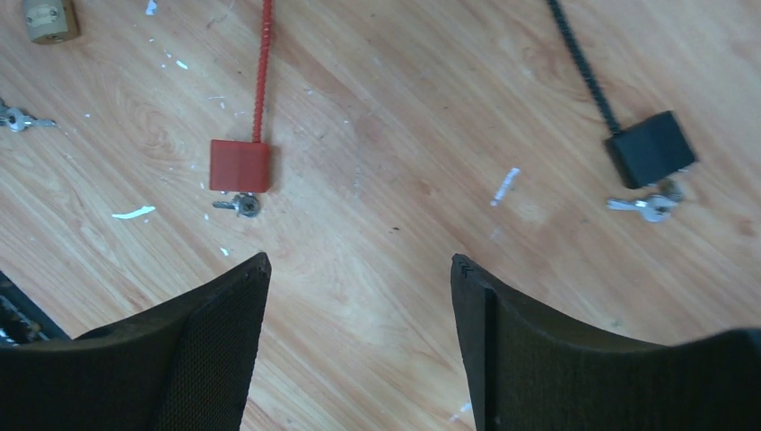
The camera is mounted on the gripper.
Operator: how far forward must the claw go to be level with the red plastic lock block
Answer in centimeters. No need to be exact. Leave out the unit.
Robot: 9
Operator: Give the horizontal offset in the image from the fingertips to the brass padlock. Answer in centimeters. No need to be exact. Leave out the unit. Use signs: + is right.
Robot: -21
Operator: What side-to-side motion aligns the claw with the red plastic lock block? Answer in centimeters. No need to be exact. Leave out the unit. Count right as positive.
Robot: -8
